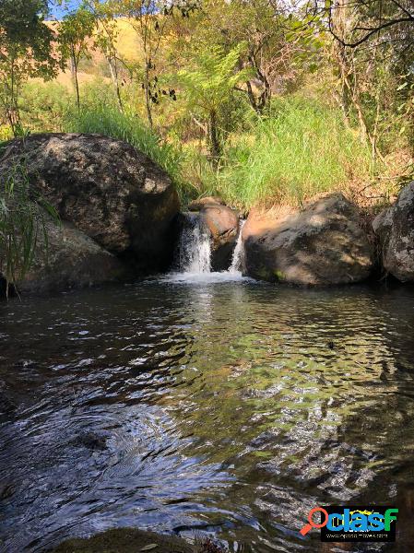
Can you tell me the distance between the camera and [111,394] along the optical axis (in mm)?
3178

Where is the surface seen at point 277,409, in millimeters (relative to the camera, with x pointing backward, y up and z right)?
(-2832, -799, 420)

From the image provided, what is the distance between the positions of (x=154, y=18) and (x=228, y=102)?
264 cm

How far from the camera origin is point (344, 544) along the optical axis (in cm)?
170

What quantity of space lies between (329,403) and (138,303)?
3589 millimetres

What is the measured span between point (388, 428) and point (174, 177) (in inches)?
316

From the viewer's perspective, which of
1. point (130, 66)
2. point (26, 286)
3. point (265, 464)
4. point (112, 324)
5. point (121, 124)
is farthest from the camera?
point (130, 66)

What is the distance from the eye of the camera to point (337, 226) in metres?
7.06

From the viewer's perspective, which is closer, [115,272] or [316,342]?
[316,342]

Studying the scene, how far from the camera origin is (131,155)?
8055mm

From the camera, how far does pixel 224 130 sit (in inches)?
439

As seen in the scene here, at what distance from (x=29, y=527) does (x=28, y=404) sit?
1.31 metres

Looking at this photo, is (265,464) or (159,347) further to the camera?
(159,347)

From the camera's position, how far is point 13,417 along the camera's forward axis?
284 centimetres

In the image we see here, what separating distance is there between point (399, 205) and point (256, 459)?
5201mm

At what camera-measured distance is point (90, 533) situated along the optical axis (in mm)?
1767

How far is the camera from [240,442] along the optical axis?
2.46m

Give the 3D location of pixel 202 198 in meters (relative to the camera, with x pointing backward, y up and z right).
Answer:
(-9.80, 1.62, -0.10)

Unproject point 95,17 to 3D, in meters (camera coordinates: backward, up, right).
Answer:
(-12.84, 7.06, -3.03)

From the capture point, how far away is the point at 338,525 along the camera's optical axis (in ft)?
5.95

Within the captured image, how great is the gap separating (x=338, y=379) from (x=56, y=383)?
200 cm

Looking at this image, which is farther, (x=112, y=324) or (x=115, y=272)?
(x=115, y=272)

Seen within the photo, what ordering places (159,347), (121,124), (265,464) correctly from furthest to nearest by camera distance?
(121,124) → (159,347) → (265,464)
